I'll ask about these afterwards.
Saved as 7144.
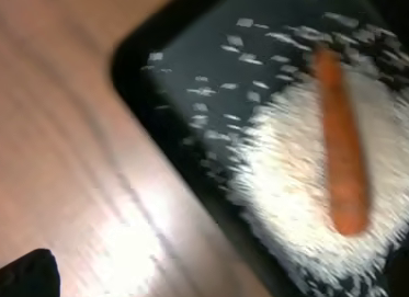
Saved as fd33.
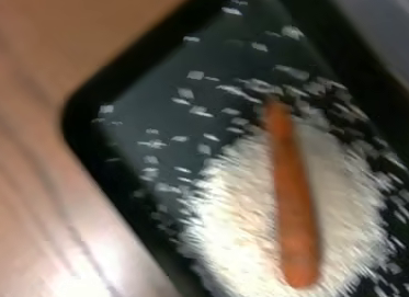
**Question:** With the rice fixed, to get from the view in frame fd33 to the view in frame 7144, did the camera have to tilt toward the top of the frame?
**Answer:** No.

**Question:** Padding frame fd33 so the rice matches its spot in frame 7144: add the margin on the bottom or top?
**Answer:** Bottom.

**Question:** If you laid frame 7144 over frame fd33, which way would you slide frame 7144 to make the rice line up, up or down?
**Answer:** Down.

